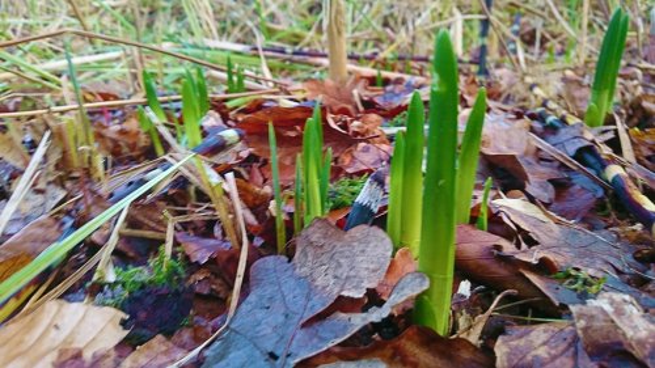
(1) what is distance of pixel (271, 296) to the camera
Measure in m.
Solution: 0.32
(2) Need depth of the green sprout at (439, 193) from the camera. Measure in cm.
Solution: 28
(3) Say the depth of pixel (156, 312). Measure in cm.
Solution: 33
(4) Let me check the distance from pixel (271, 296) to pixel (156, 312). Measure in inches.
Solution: 2
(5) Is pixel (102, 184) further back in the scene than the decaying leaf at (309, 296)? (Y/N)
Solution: Y
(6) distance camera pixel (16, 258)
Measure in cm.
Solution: 34
